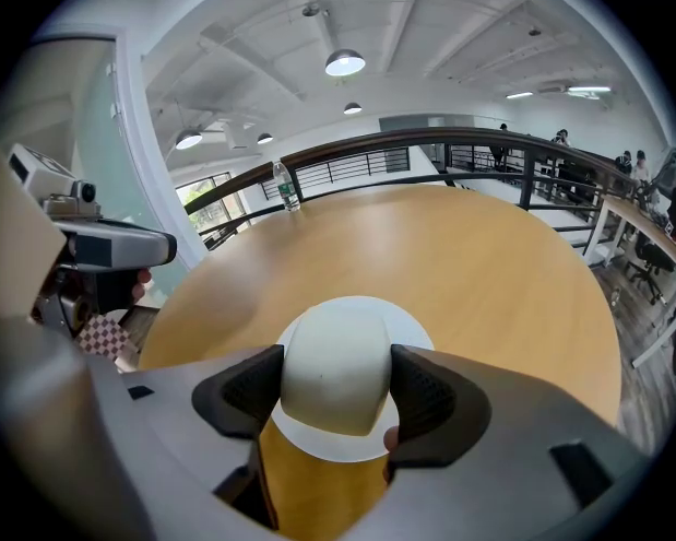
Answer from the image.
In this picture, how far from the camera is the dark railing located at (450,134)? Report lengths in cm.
That's 50.7 cm.
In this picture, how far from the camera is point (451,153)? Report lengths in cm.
That's 424.2 cm.
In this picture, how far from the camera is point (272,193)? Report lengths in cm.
That's 564.5 cm.
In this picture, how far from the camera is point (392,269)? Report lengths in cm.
That's 23.5 cm.
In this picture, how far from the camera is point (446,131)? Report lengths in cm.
That's 50.6 cm.
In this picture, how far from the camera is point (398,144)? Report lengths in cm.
That's 58.4 cm.
